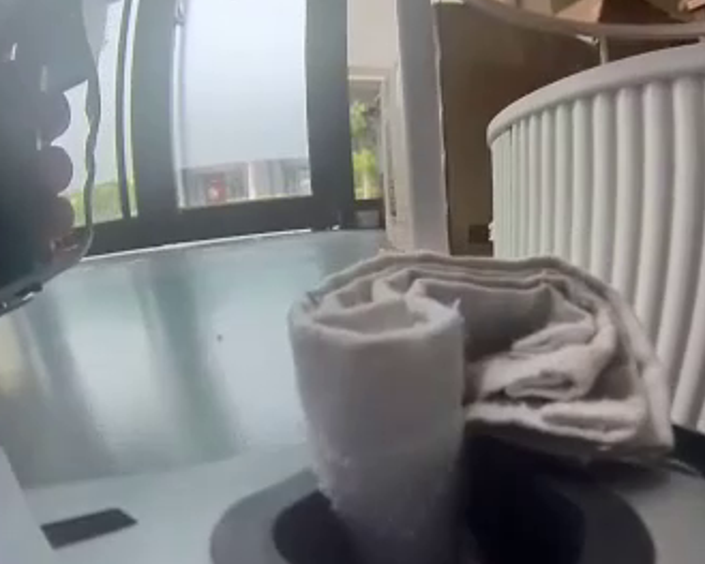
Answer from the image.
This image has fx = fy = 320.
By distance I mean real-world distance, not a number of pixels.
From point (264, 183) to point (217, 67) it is 0.56 metres.
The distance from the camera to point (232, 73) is 1.29 metres.
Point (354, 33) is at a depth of 1.27 metres.
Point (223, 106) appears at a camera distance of 1.32 metres.
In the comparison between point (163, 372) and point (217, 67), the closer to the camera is point (163, 372).
